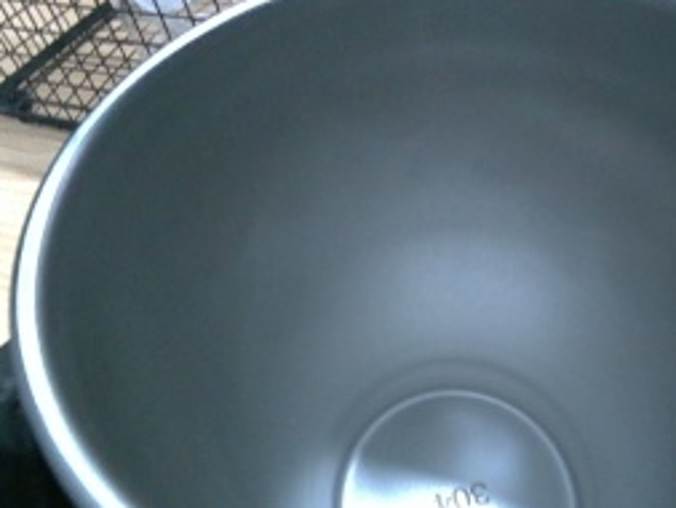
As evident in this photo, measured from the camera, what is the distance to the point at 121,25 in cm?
35.5

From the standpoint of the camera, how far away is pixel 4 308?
234 mm

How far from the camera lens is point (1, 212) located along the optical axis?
0.27m

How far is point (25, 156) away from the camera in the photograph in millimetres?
292
